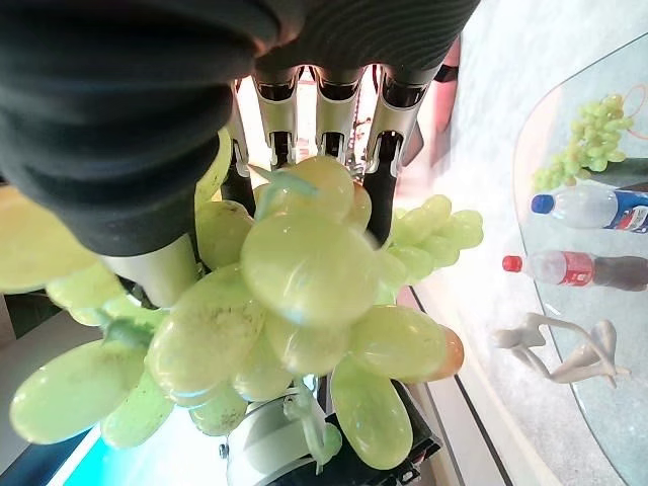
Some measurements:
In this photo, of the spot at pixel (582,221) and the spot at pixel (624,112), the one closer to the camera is the spot at pixel (582,221).
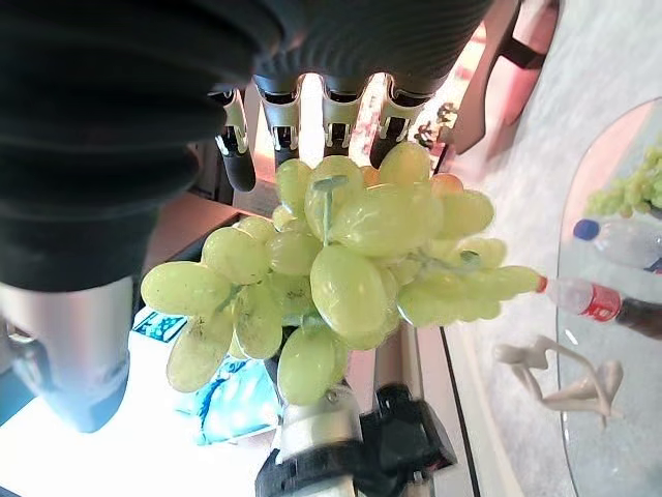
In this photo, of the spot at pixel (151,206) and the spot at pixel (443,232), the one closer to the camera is the spot at pixel (151,206).
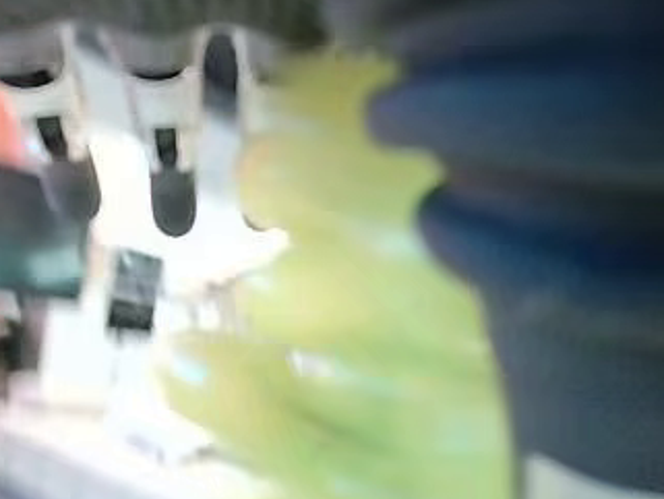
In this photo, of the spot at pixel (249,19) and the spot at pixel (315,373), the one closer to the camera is the spot at pixel (249,19).
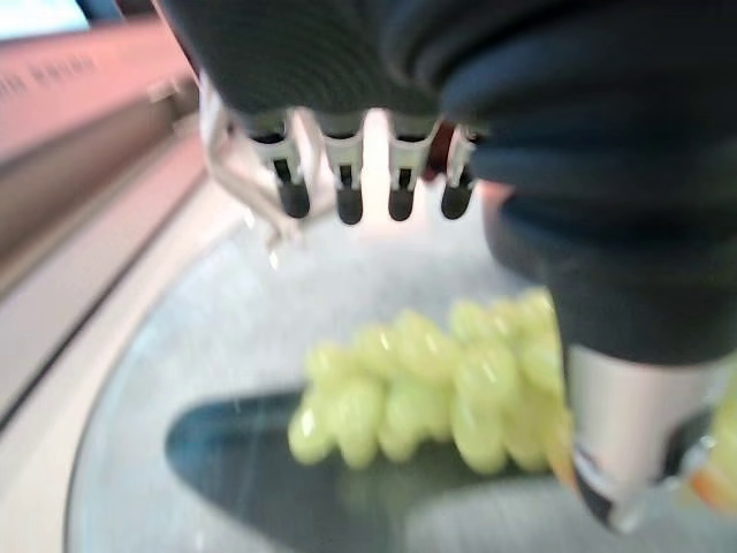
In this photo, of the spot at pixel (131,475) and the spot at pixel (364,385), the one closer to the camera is the spot at pixel (364,385).
